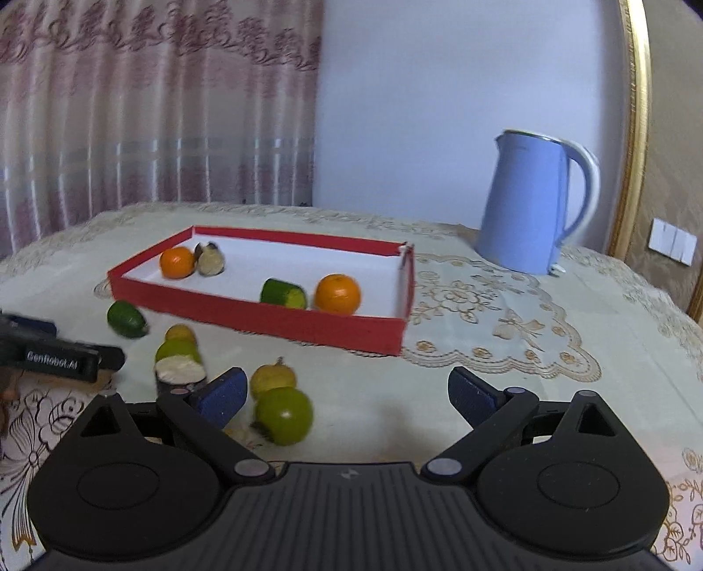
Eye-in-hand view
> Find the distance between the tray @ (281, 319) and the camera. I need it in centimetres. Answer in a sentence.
The z-distance from the camera to the tray @ (281, 319) is 25.9 cm.
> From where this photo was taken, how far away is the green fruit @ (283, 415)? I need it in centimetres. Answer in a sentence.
Along the camera's viewing axis, the green fruit @ (283, 415) is 16.2 cm out.
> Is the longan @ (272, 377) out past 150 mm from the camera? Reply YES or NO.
YES
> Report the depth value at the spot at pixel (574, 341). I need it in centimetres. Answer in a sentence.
The depth of the spot at pixel (574, 341) is 28.9 cm.
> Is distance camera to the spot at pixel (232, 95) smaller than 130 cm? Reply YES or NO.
YES
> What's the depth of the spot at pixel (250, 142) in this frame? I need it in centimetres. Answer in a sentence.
The distance between the lens and the spot at pixel (250, 142) is 115.4 cm.
